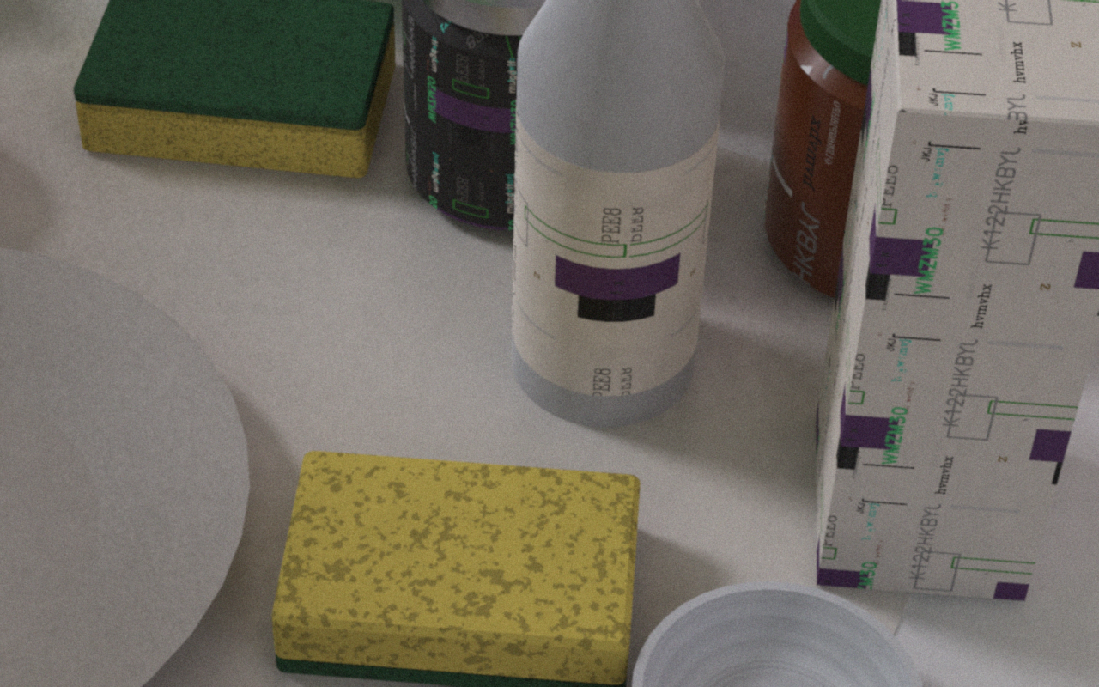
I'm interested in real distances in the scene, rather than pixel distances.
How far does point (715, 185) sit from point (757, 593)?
0.203m

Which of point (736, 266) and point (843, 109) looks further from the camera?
point (736, 266)

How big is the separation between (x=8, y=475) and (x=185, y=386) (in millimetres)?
61

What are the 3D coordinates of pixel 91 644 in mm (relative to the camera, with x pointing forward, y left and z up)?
(685, 133, -88)

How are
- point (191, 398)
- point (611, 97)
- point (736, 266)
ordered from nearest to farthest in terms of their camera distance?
point (611, 97) < point (191, 398) < point (736, 266)

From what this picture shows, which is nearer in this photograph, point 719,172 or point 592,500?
point 592,500

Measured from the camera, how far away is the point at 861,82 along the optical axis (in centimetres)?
73.9

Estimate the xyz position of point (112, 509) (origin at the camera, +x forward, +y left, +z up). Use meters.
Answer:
(0.728, 0.135, -0.051)

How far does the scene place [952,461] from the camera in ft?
2.217

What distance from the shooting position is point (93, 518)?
72.8 centimetres

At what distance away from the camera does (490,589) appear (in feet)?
2.245

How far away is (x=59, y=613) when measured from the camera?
0.702 m

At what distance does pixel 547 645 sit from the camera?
673mm

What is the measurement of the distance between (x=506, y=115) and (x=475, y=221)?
51 millimetres

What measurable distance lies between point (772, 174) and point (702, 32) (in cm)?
13.4

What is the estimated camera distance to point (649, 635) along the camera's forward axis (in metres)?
0.707

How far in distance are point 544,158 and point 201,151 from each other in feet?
0.637

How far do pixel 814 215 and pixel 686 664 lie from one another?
174mm

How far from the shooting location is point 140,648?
676mm

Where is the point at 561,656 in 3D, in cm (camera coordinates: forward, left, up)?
(67.6, -0.4, -9.0)

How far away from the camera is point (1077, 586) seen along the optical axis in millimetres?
725

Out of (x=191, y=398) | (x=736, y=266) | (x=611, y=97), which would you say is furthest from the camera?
(x=736, y=266)
